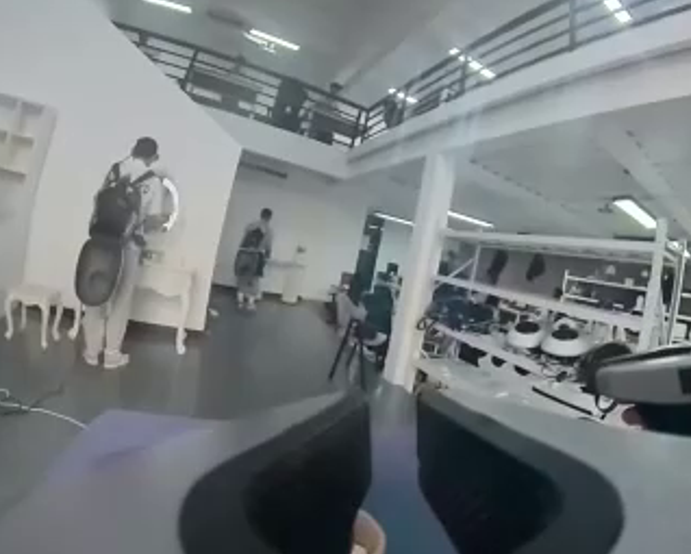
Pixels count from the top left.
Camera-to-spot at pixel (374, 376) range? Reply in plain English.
11.0 feet or so.
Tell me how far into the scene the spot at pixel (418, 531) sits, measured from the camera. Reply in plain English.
I'd estimate 1.9 feet.
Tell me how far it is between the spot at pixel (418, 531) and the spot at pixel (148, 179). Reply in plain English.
Roughly 8.4 feet in a straight line.
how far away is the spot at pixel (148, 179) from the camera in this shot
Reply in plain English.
The camera is 7.2 feet from the spot at pixel (148, 179).
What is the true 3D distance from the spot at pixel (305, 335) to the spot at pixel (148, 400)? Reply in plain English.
It comes to 8.1 feet.
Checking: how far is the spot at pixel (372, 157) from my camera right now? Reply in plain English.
The camera is 14.3 feet from the spot at pixel (372, 157).
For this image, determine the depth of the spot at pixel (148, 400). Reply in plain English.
I'd estimate 6.8 feet.
